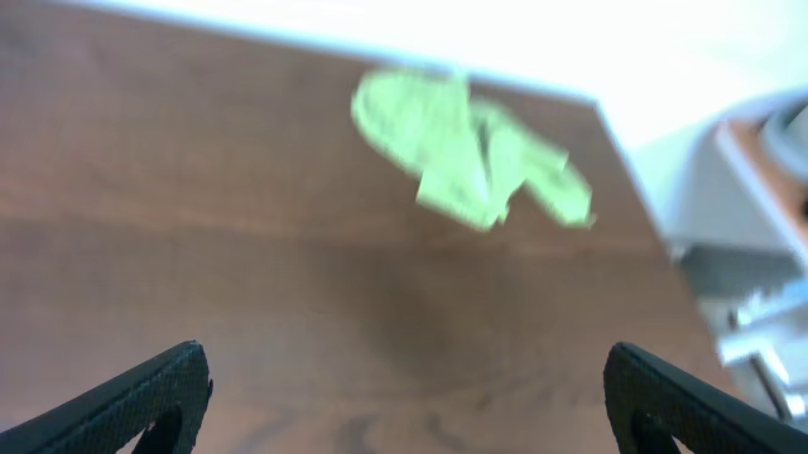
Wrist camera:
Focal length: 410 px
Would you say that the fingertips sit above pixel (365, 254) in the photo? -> No
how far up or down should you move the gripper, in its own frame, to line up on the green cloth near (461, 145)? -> Down 52 millimetres
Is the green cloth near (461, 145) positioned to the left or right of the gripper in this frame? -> Right
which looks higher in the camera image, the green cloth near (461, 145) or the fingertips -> The green cloth near (461, 145)
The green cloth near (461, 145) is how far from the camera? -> 515 millimetres
